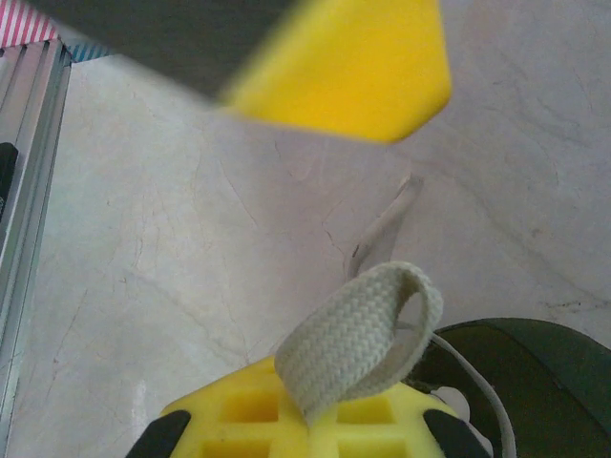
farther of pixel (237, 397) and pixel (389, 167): pixel (389, 167)
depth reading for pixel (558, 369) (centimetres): 19
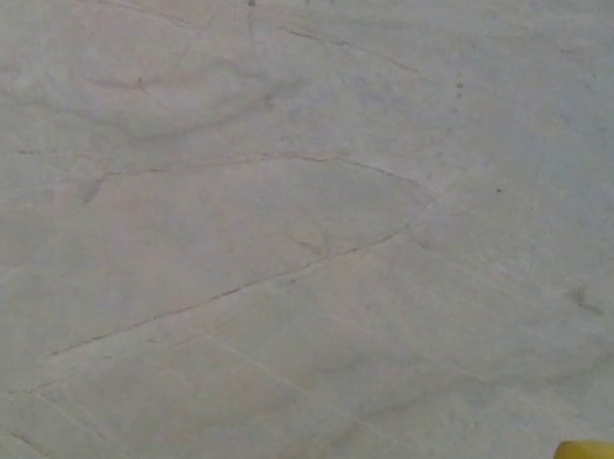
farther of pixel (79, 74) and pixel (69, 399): pixel (79, 74)
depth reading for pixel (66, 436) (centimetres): 14
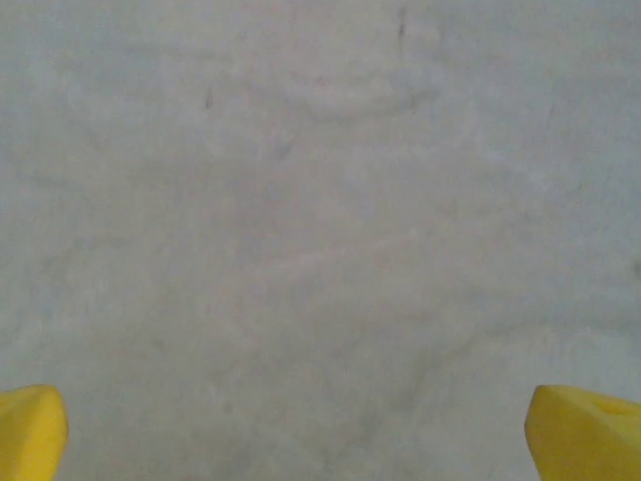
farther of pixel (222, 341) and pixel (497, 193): pixel (497, 193)
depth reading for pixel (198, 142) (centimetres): 18
